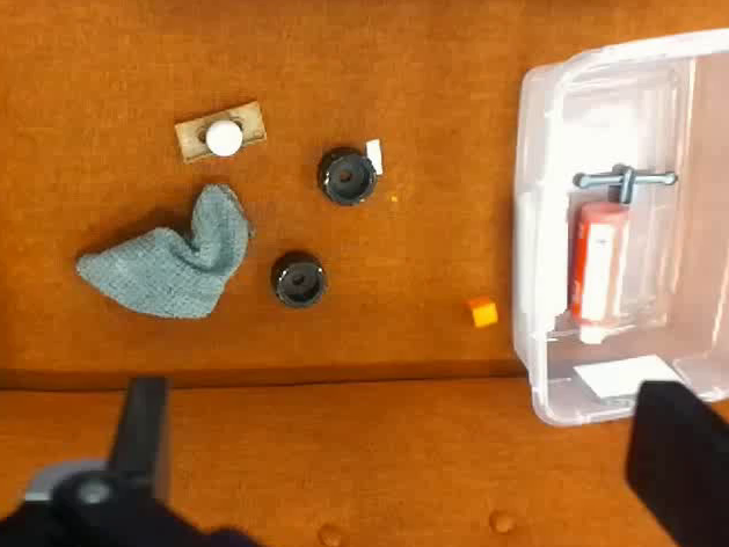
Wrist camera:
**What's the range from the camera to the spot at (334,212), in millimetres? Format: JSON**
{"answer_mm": 999}

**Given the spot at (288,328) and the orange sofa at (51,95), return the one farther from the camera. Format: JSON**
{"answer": "spot at (288,328)"}

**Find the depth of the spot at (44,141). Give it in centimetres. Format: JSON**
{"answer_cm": 86.4}

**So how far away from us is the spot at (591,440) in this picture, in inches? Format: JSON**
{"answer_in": 43.5}

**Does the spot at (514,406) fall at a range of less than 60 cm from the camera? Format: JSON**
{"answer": false}

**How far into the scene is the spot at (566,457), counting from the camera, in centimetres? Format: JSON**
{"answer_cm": 107.2}

